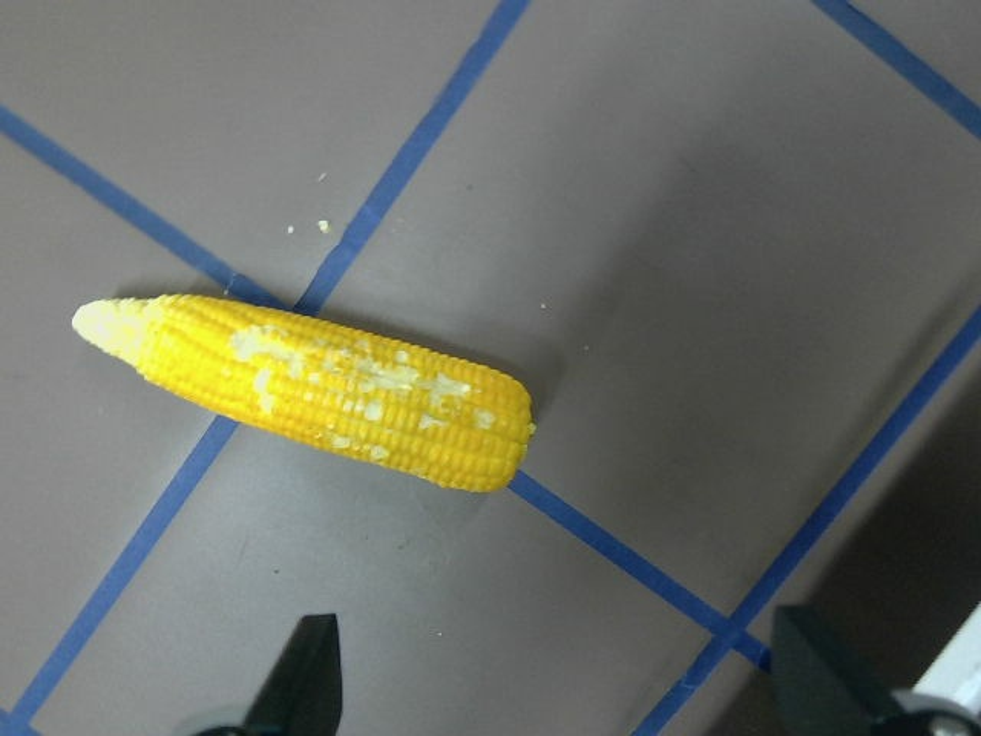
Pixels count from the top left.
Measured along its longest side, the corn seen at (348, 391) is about 18.4 cm.
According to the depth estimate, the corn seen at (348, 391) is 26.4 cm from the camera.
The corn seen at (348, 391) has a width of 4.7 cm.
